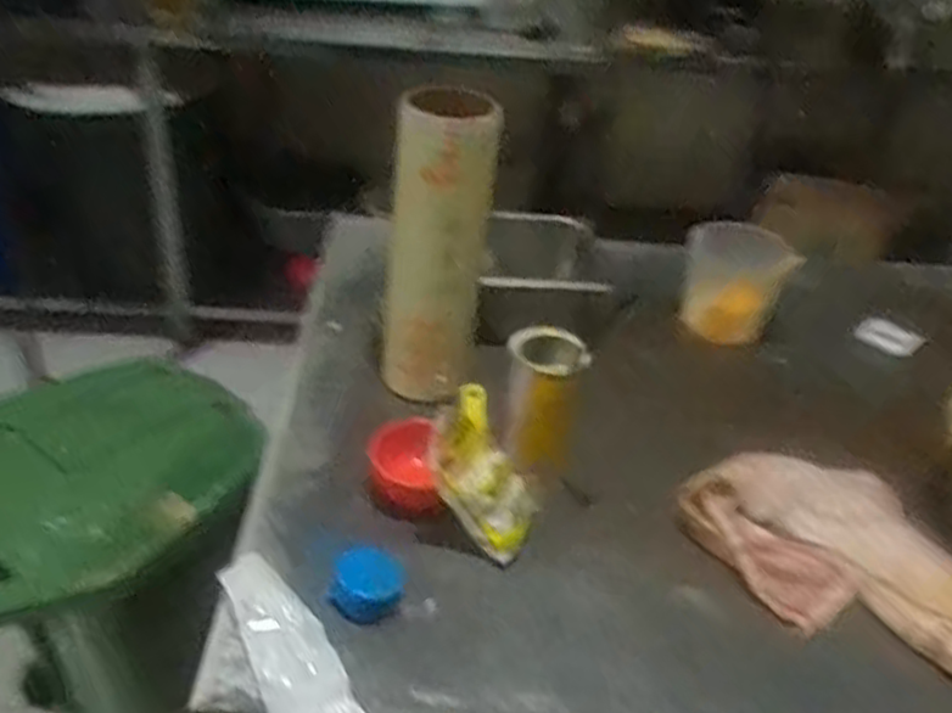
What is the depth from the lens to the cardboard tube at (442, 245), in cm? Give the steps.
Edges: (452, 86), (424, 401)
Real span parallel to the image plane ≈ 31.5 cm
Apparent span = √((452 - 424)² + (401 - 86)²) = 316 px
Focal length ≈ 880 px
Distance from the camera = focal length × real span / apparent span = 880 × 31.5 / 316 = 87.7 cm
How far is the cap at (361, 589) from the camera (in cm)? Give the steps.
Edges: (366, 544), (366, 624)
Real span parallel to the image plane ≈ 6.6 cm
Apparent span = 624 - 544 = 80 px
Distance from the camera = focal length × real span / apparent span = 880 × 6.6 / 80 = 72.6 cm
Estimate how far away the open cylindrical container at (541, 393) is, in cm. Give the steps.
Edges: (556, 327), (518, 472)
Real span parallel to the image plane ≈ 14.0 cm
Apparent span = √((556 - 518)² + (472 - 327)²) = 150 px
Distance from the camera = focal length × real span / apparent span = 880 × 14.0 / 150 = 82.1 cm
